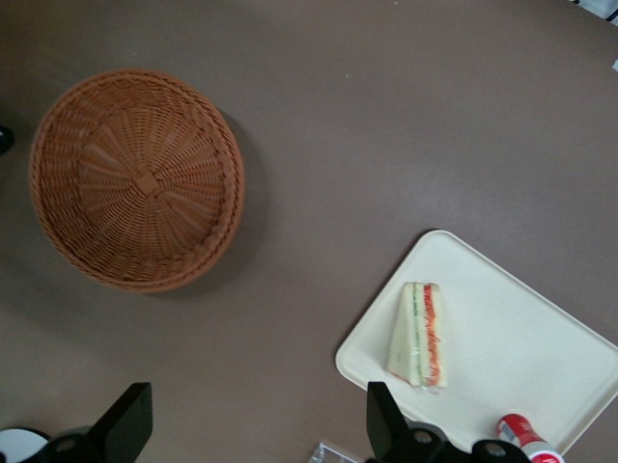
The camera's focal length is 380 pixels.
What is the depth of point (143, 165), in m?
0.53
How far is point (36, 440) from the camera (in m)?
0.60
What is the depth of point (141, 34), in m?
0.52
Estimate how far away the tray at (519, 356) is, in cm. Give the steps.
Actual size ~ 37.3 cm
Edges: (380, 293), (583, 432)
Apparent size = sqrt((583 - 380)**2 + (432 - 293)**2) = 246 px
Distance from the camera = focal length * actual size / apparent size = 380 * 37.3 / 246 = 57.6 cm
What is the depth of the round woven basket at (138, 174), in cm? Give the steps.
Actual size ~ 28.9 cm
Edges: (137, 70), (137, 290)
Apparent size = 290 - 70 = 220 px
Distance from the camera = focal length * actual size / apparent size = 380 * 28.9 / 220 = 49.9 cm
